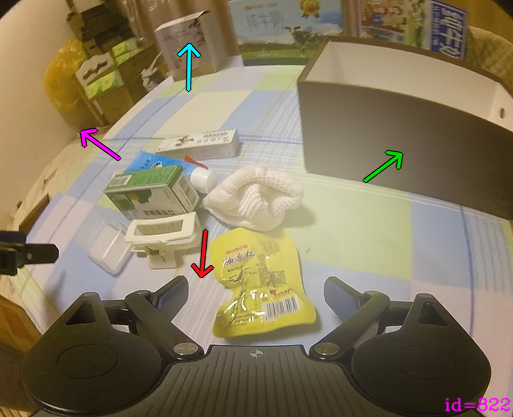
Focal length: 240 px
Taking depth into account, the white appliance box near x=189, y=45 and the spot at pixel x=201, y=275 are 23.5 inches apart.
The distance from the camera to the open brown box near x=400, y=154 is 8.1 inches.
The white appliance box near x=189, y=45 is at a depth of 19.4 inches.
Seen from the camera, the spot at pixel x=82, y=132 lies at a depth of 50.8 inches.
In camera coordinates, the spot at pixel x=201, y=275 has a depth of 8.9 inches.
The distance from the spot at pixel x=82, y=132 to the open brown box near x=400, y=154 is 72.9 inches.
